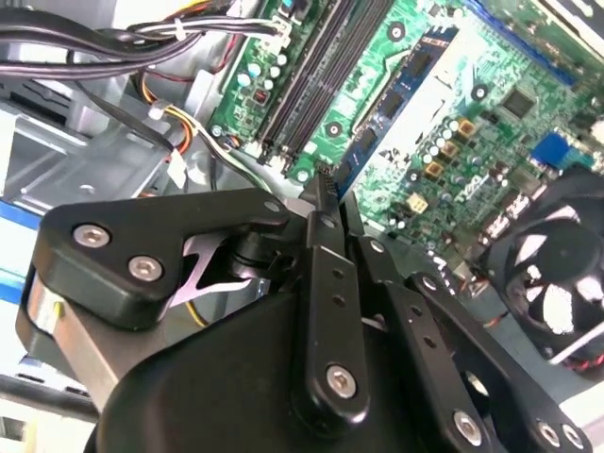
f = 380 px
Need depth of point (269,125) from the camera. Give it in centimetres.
Depth: 25.5 centimetres.
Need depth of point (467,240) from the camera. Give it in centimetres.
Depth: 31.0 centimetres.
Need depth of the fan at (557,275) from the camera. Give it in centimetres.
Depth: 21.8 centimetres.
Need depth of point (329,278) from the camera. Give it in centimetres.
Depth: 9.2 centimetres.
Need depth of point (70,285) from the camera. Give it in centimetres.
Depth: 7.0 centimetres.
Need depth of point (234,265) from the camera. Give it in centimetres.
Depth: 11.2 centimetres.
